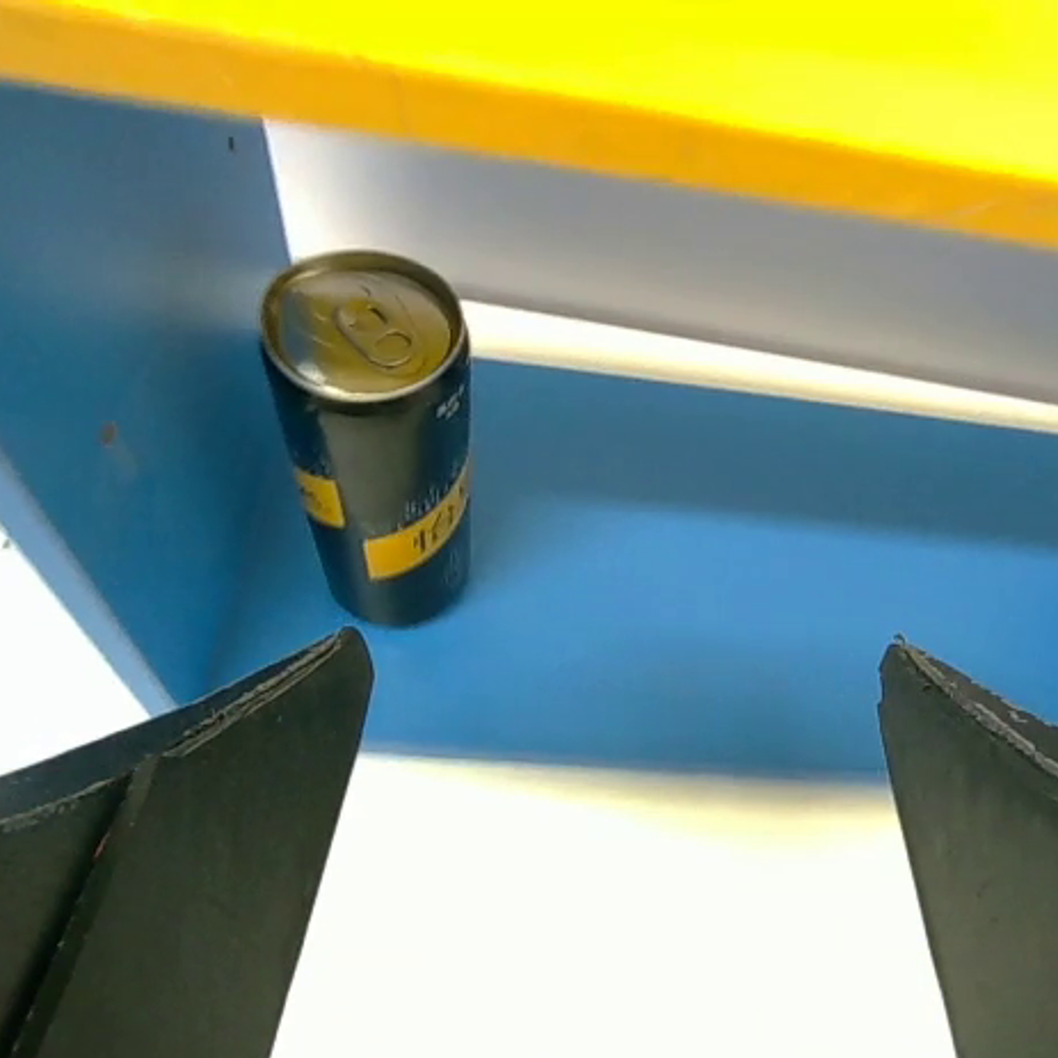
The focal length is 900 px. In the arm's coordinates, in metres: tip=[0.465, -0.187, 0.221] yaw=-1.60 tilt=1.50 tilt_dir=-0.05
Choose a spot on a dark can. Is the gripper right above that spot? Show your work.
Dark can: pixel (369, 359)
Going straight down, the gripper lands at: (518, 933)
Gap right in the picture ≈ -0.064 m
Gap up in the picture ≈ 0.109 m
Picture right, in the arm's axes = (cos(yaw), sin(yaw)) = (cos(-1.60), sin(-1.60)) = (-0.029, -1.000)
Picture up, in the arm's axes = (-sin(yaw), cos(yaw)) = (1.000, -0.029)
Move = gap right × picture right + gap up × picture up = -0.064 × (-0.029, -1.000) + 0.109 × (1.000, -0.029) = (0.111, 0.061) m
Target = tip + move = (0.465, -0.187) + (0.111, 0.061) = (0.576, -0.126) m
Length of the move = √(0.111² + 0.061²) = 0.127 m
Lined up (within 0.02 m)? 0.127 ≥ 0.02, so no
